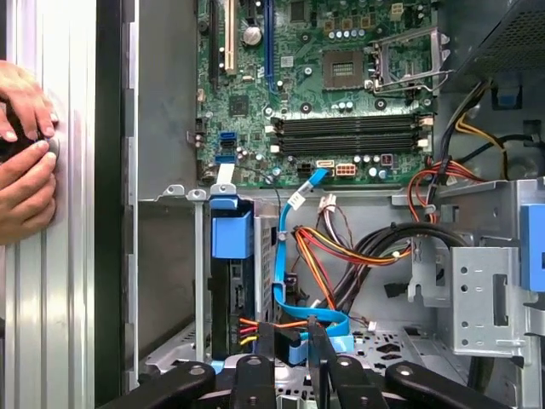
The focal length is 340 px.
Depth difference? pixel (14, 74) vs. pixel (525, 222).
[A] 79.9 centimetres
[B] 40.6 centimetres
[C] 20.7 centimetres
C
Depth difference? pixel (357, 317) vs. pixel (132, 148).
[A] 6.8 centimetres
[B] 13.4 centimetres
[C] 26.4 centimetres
B
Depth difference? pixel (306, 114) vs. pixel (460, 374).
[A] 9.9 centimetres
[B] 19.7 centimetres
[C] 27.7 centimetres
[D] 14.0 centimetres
A
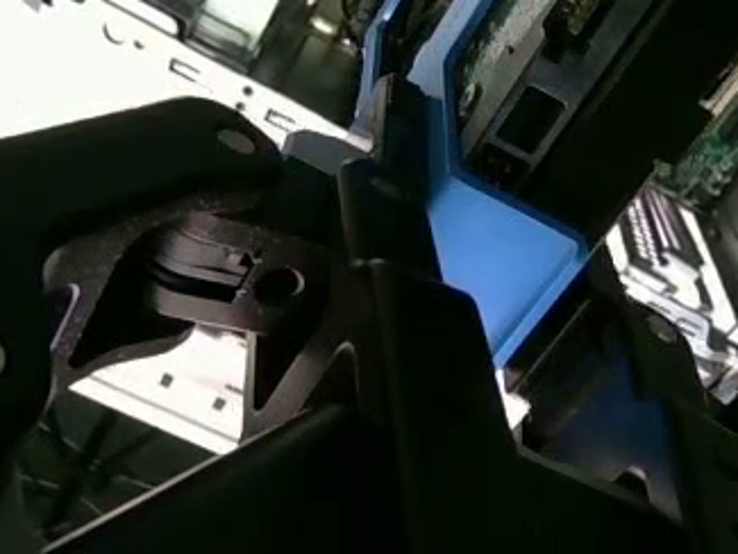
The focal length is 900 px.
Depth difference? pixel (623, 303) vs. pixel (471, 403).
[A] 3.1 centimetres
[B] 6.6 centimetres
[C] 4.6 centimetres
C
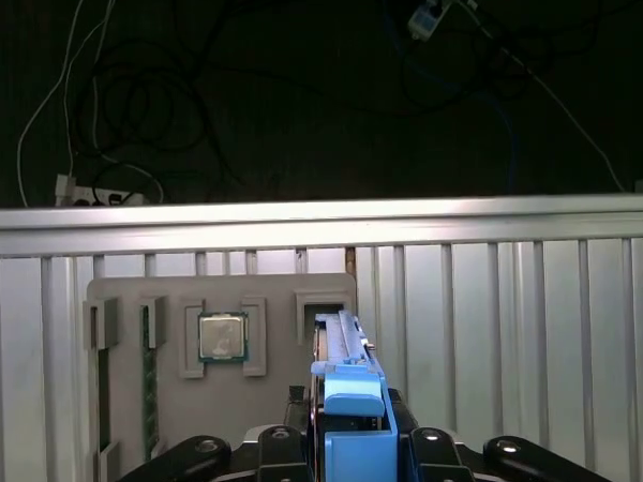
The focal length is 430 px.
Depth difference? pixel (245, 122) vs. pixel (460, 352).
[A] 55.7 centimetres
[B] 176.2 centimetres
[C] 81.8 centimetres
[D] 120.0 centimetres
C
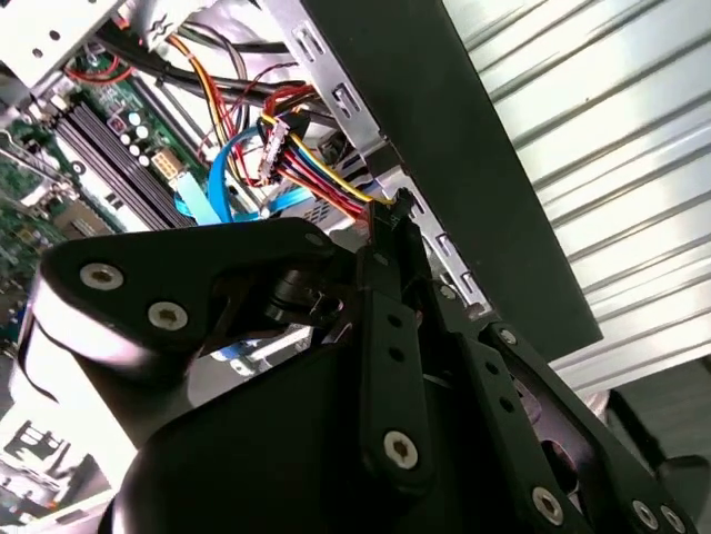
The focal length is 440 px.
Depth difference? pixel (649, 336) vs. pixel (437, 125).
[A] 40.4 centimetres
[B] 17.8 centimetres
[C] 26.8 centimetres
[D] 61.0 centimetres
C
